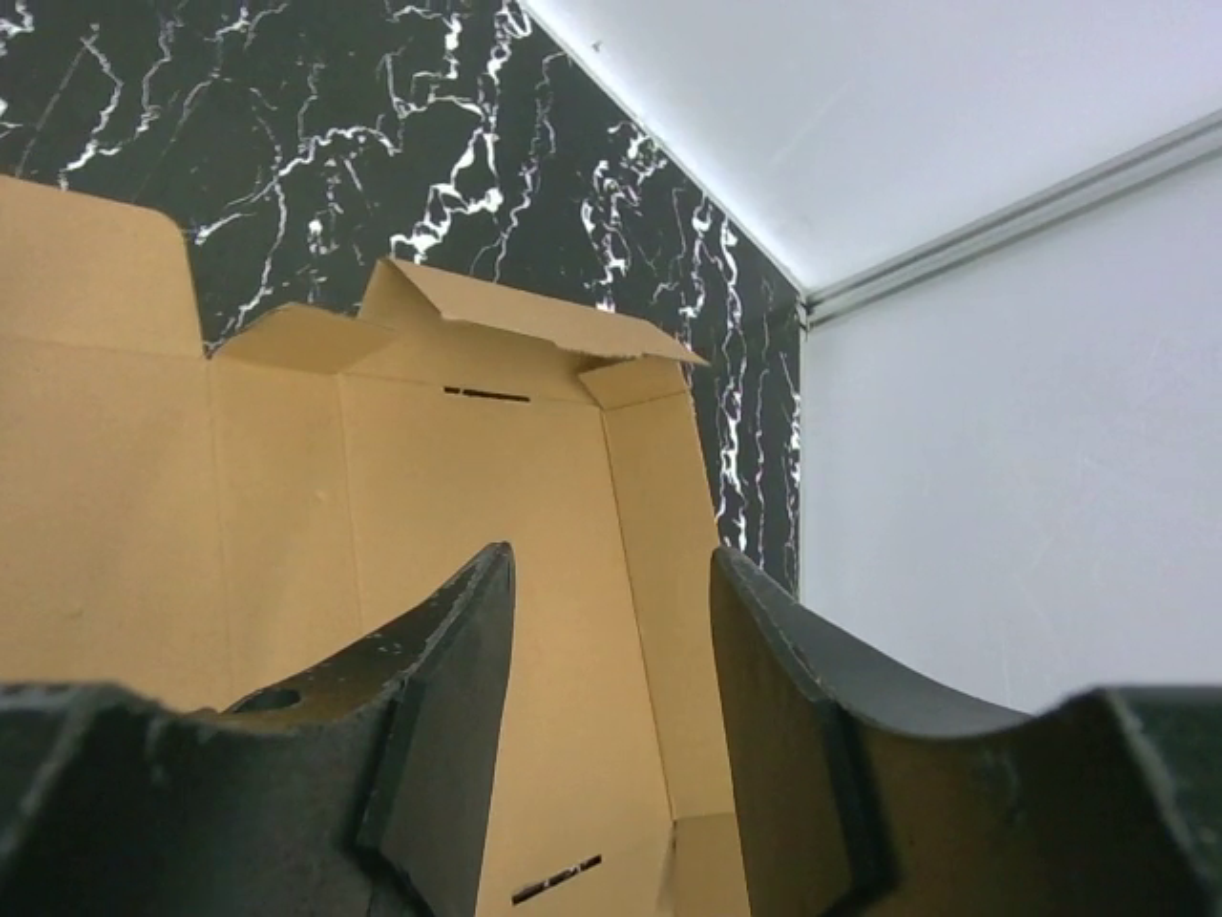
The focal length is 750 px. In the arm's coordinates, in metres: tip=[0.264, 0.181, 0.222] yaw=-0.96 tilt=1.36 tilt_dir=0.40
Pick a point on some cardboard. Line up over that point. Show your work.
Cardboard: at (214, 520)
Going straight down, the gripper lands at: (243, 674)
Error right in the picture ≈ -0.023 m
Error up in the picture ≈ 0.058 m
Picture right, in the arm's axes = (cos(yaw), sin(yaw)) = (cos(-0.96), sin(-0.96)) = (0.574, -0.819)
Picture up, in the arm's axes = (-sin(yaw), cos(yaw)) = (0.819, 0.574)
Move = error right × picture right + error up × picture up = -0.023 × (0.574, -0.819) + 0.058 × (0.819, 0.574) = (0.034, 0.052) m
Goal = tip + move = (0.264, 0.181) + (0.034, 0.052) = (0.298, 0.233) m
Distance to move = √(0.034² + 0.052²) = 0.062 m
Lined up to begin with (within 0.02 m)? 0.062 ≥ 0.02, so no
